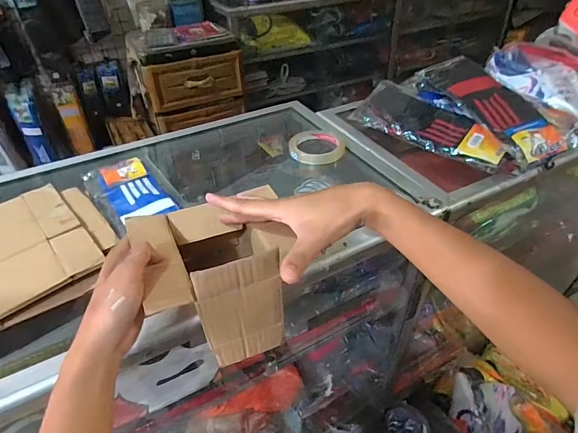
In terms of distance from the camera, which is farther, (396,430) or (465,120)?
(396,430)

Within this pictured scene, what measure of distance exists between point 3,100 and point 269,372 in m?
1.75

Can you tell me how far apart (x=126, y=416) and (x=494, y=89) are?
29.90 inches

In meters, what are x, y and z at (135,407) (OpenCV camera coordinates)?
(-0.197, 0.245, 0.477)

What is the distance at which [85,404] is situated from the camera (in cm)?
28.0

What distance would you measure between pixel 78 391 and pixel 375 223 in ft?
0.88

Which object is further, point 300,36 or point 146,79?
point 300,36

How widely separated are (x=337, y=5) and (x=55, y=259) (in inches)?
77.06

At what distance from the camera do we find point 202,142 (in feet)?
6.57

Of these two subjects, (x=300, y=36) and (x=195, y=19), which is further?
(x=300, y=36)

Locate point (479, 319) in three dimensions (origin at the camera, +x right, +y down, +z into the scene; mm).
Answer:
(157, 85, 308)

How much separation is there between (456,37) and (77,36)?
2.21 m

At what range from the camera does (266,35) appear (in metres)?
1.85

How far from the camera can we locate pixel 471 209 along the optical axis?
591 mm

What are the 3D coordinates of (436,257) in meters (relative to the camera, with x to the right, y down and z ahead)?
(0.123, 0.034, 0.310)

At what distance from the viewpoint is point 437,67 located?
0.74 meters

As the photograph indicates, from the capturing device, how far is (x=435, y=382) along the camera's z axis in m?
1.14

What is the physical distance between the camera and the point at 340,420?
1.03 metres

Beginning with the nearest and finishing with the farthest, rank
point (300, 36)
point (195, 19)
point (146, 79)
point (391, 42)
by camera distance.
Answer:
point (146, 79) → point (195, 19) → point (300, 36) → point (391, 42)

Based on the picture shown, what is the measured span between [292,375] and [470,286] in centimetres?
45.0

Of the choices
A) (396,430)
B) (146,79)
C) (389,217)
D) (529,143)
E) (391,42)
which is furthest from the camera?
(391,42)

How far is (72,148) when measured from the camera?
1.73 metres

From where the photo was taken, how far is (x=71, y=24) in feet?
5.20
